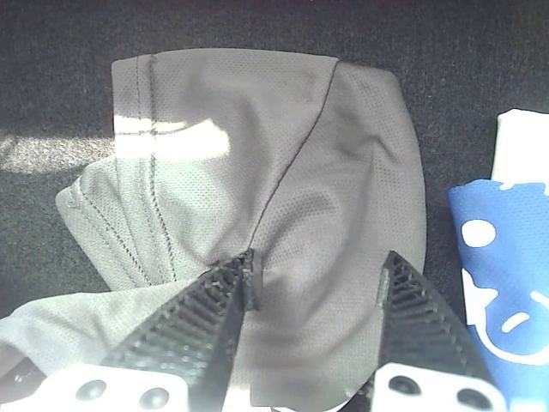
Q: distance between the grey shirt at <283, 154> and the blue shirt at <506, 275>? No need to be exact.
My estimate is 9 centimetres.

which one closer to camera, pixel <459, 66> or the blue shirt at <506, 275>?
The blue shirt at <506, 275> is closer to the camera.

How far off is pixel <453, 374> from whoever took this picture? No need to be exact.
Pixel <453, 374> sits about 8 centimetres away.

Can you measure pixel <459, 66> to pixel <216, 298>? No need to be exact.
Somewhere around 15 centimetres.

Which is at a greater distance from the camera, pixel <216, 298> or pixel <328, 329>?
Pixel <328, 329> sits farther back.

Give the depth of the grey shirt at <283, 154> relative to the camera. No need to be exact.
I'd estimate 16 centimetres.

